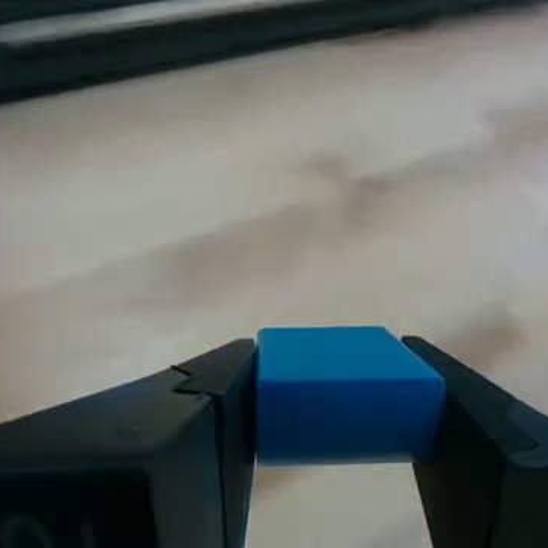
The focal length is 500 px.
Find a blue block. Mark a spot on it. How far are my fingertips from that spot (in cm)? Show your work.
Where the fingertips would meet: at (326, 365), depth ≈ 11.0 cm
Blue block: at (347, 388), depth ≈ 8.0 cm
Forward = object depth - fingertip depth = 8.0 - 11.0 = -3.0 cm
Right of the fingertips ≈ 0.1 cm
Down from the fingertips ≈ -0.1 cm
Total distance = sqrt(forward^2 + right^2 + down^2) = sqrt((-3.0)^2 + 0.1^2 + (-0.1)^2) = 3.0 cm
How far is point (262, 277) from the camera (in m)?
0.264
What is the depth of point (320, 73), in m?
0.310
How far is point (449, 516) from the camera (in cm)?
7.7
